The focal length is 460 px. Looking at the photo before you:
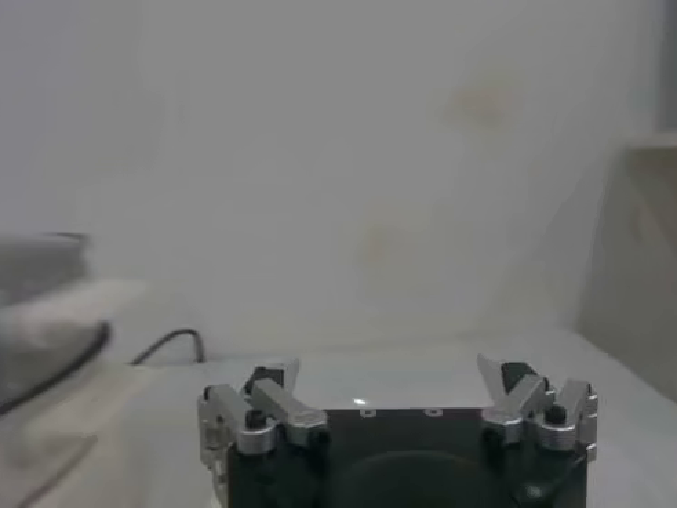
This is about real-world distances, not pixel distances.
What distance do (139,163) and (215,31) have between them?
0.623ft

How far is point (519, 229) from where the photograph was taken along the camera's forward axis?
62.7 centimetres

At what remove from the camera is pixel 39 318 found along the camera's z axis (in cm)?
25.8

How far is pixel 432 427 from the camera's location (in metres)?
0.155

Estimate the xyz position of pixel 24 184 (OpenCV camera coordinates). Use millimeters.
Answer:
(-402, -89, 608)

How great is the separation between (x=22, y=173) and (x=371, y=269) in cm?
46.6

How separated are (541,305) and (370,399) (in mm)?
314

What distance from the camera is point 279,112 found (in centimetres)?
58.8

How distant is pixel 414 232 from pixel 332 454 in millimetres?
500

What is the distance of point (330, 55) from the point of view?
578 mm

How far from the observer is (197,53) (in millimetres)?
574

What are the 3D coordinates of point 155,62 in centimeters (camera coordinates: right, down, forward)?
(-22.4, -23.4, 57.5)

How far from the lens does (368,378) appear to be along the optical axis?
0.548 metres

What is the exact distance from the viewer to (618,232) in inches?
24.97

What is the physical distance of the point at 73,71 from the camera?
1.907 ft

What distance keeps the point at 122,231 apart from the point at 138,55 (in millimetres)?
219

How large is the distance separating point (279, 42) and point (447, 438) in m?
0.546

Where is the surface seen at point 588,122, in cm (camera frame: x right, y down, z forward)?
(34.4, -18.2, 60.4)
